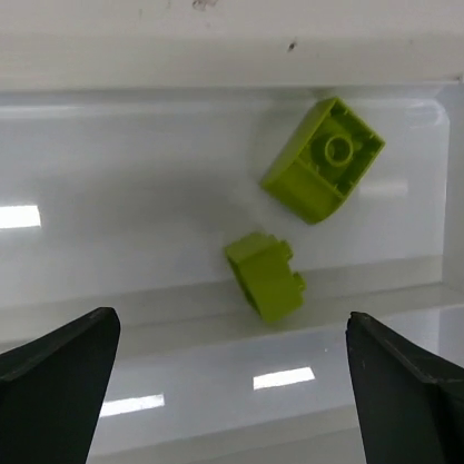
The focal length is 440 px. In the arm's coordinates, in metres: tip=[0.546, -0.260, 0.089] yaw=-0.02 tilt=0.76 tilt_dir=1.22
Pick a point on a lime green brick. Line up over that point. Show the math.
Lime green brick: pixel (258, 258)
Where the gripper would land: (195, 285)
Error right in the image ≈ 0.021 m
Error up in the image ≈ 0.016 m
Image right, in the arm's axes = (cos(yaw), sin(yaw)) = (cos(-0.02), sin(-0.02)) = (1.000, -0.020)
Image up, in the arm's axes = (-sin(yaw), cos(yaw)) = (0.020, 1.000)
Move = error right * image right + error up * image up = 0.021 * (1.000, -0.020) + 0.016 * (0.020, 1.000) = (0.021, 0.016) m
New position = tip + move = (0.546, -0.260) + (0.021, 0.016) = (0.567, -0.244) m
Length of the move = sqrt(0.021^2 + 0.016^2) = 0.026 m
Lined up to begin with (within 0.02 m)? 0.026 >= 0.02, so no
